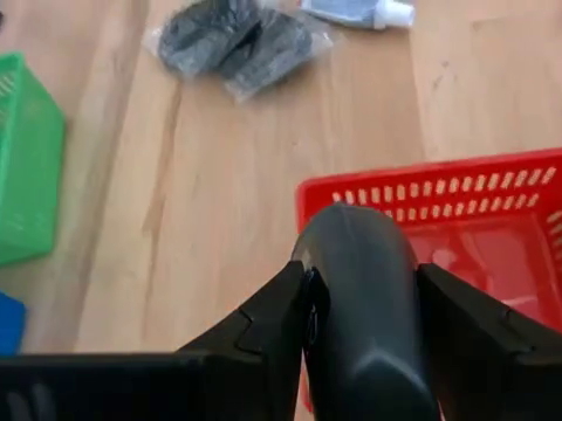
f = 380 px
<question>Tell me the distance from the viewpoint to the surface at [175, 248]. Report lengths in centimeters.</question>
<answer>~26.4cm.</answer>
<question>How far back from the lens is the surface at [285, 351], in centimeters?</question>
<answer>~7.0cm.</answer>
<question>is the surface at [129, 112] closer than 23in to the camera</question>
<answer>Yes.</answer>
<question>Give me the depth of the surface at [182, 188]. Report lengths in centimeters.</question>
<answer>~28.1cm.</answer>
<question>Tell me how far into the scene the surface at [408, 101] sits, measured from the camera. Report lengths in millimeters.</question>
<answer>~262mm.</answer>
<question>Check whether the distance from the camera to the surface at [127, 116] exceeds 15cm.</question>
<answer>Yes.</answer>
